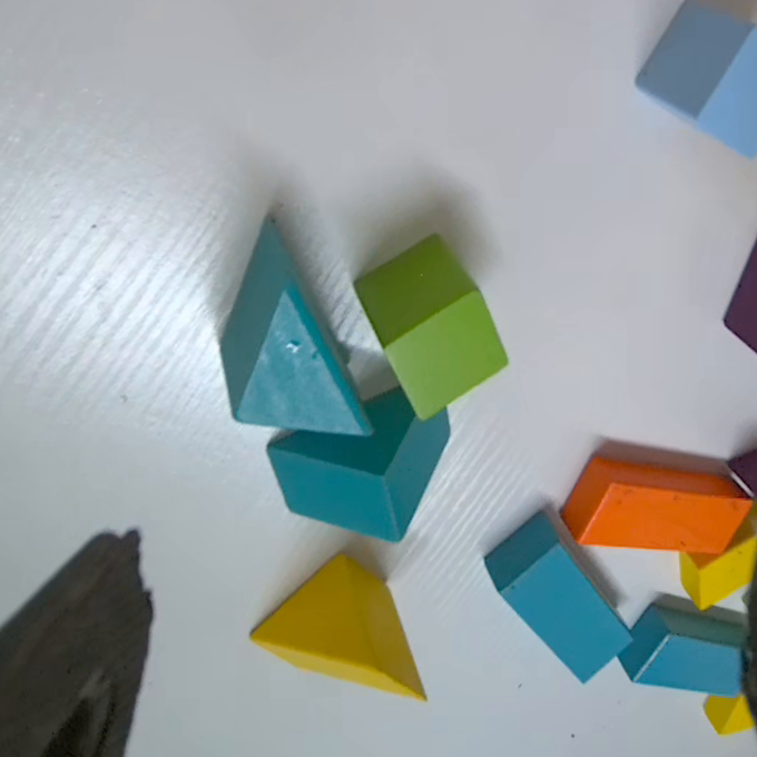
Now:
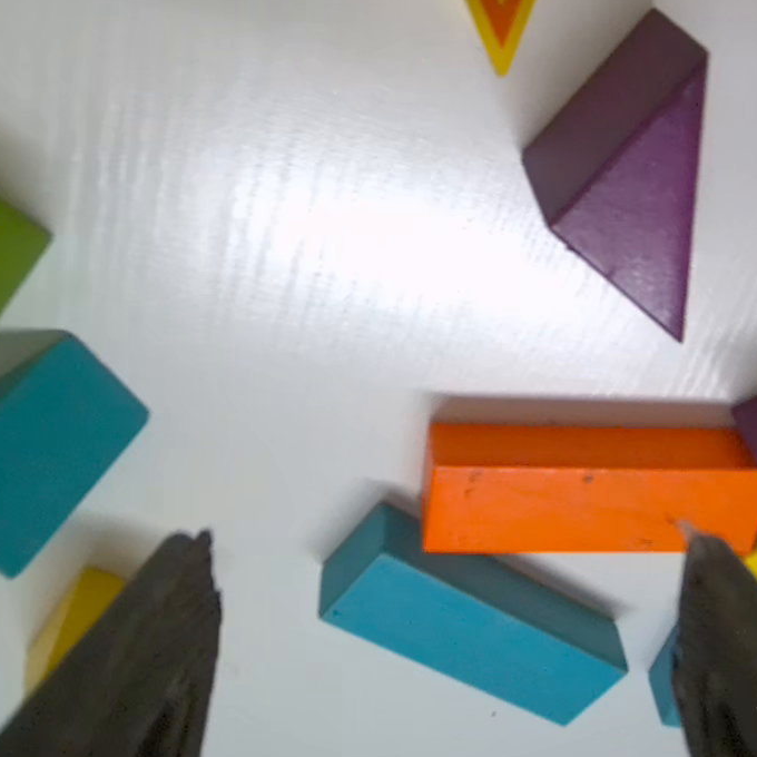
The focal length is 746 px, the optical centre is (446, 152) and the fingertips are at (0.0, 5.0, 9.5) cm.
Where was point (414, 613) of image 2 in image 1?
[550, 589]
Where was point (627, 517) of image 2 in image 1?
[680, 526]
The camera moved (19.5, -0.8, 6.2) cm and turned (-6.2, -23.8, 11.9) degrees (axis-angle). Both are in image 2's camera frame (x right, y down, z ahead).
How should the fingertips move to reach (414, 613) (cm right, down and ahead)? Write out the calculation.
Match in image 1: (550, 589)
Lens distortion: small
Corrected for the turn = (550, 589) rotated by (6.2, 23.8, -11.9) degrees = (986, 487)
Shift in x = 986 - 414 = 572 px
Pixels from centre = 986 - 446 = 540 px
Depth = (focal length * move right - pixels from centre * move ahead) / shift = (746 * 19.5 - 540 * 6.2) / 572 = (14547 - 3348) / 572 = 11199 / 572 = 19.6 cm
Right of the camera: about -0.8 cm
Down from the camera: about 11.3 cm
From the fingertips = (right, down, depth) - fingertips = (-0.8, 11.3, 19.6) - (0.0, 5.0, 9.5) = (-0.8, 6.3, 10.1) cm
Between the fingers? no
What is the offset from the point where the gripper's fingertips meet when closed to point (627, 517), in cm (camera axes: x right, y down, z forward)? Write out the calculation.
Match in image 1: (680, 526)
Lens distortion: small
Corrected for the turn = (680, 526) rotated by (6.2, 23.8, -11.9) degrees = (1163, 414)
Shift in x = 1163 - 627 = 536 px
Pixels from centre = 1163 - 446 = 717 px
Depth = (focal length * move right - pixels from centre * move ahead) / shift = (746 * 19.5 - 717 * 6.2) / 536 = (14547 - 4445.4) / 536 = 10101.6 / 536 = 18.8 cm
Right of the camera: about 4.5 cm
Down from the camera: about 8.5 cm
From the fingertips = (right, down, depth) - fingertips = (4.5, 8.5, 18.8) - (0.0, 5.0, 9.5) = (4.5, 3.5, 9.3) cm
Between the fingers? no
